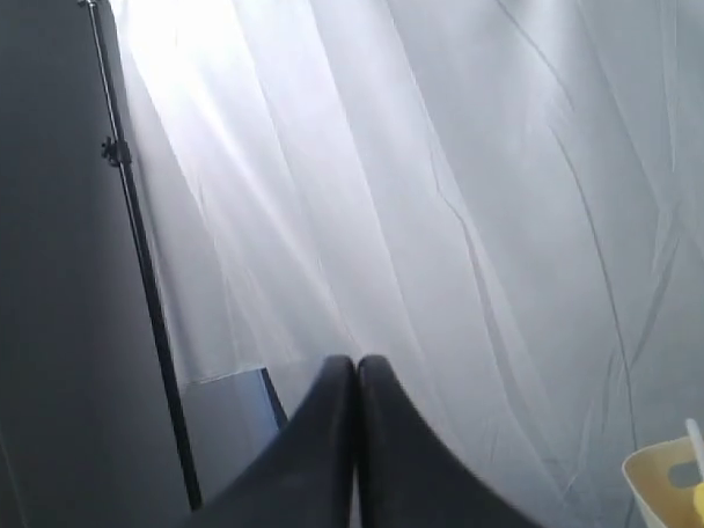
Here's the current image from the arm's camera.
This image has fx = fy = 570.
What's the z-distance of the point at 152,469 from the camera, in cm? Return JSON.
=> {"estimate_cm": 116.9}
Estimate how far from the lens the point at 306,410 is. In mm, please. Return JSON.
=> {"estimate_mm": 93}
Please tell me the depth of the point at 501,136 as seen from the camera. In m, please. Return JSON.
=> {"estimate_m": 0.834}
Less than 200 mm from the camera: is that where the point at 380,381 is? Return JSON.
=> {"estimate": true}
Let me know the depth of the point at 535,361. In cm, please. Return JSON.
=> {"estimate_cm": 83.6}
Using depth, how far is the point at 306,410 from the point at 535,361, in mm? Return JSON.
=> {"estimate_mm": 801}
